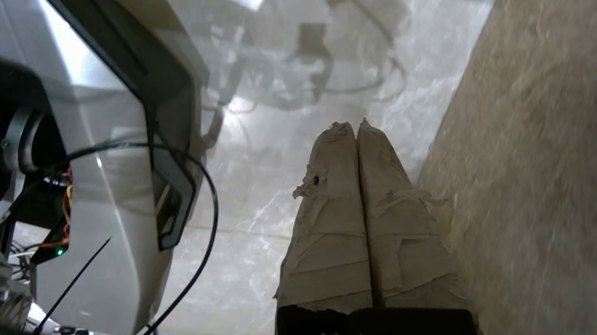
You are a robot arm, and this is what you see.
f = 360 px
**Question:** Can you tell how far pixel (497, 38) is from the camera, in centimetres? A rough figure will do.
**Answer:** 48

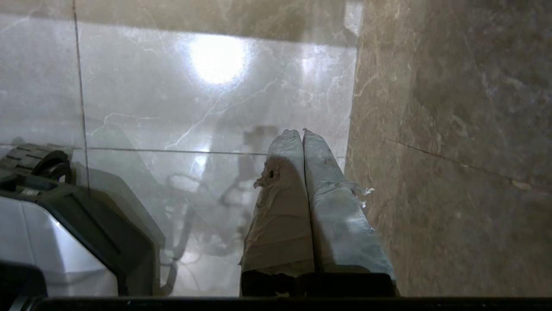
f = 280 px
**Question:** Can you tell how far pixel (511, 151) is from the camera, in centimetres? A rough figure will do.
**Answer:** 26

